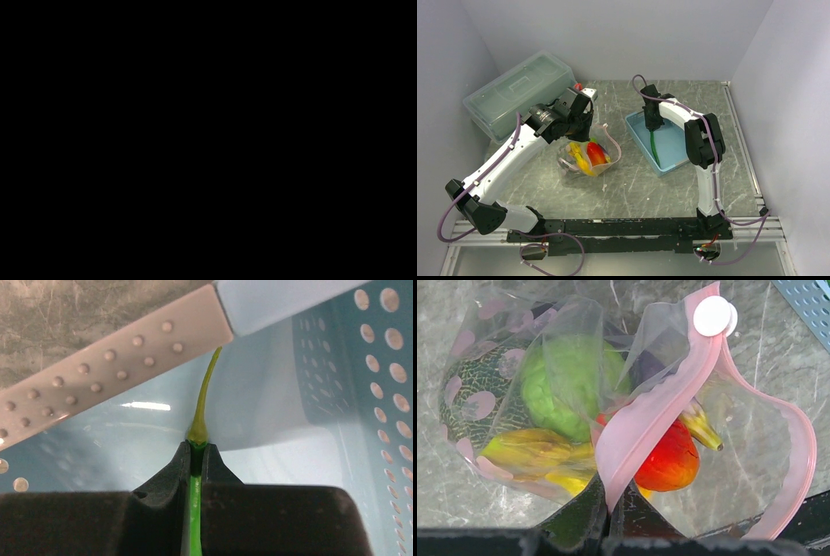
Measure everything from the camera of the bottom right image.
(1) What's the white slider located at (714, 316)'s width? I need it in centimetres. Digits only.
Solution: 1.7
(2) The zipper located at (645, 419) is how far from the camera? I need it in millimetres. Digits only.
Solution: 117
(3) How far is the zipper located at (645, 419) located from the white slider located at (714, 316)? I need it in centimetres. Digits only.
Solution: 5.0
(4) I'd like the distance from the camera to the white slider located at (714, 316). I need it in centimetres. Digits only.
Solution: 13.2
